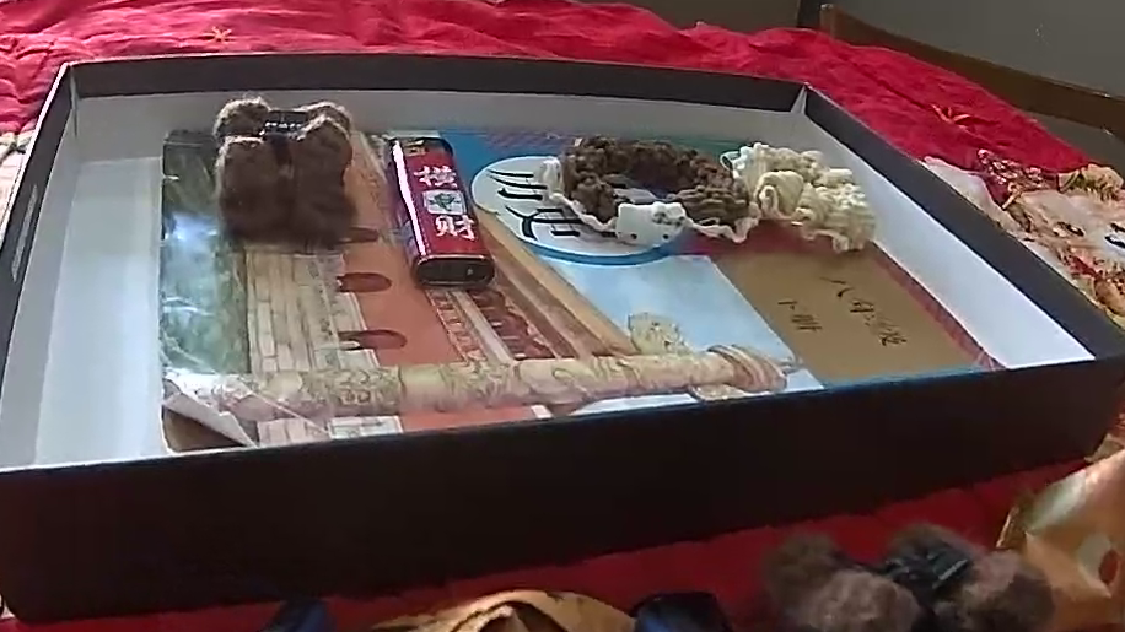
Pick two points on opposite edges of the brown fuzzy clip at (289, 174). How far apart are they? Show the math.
Actual span: about 3.9 cm
Edges: (215, 174), (345, 174)
Span in pixels = 345 - 215 = 130 px
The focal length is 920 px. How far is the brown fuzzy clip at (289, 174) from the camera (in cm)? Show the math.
Depth = focal length * actual span / span in pixels = 920 * 3.9 / 130 = 27.6 cm
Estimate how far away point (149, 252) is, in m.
0.264
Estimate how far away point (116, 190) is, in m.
0.293
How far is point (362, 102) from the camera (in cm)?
33.5
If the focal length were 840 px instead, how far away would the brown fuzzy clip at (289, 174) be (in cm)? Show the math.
Depth = focal length * actual span / span in pixels = 840 * 3.9 / 130 = 25.2 cm
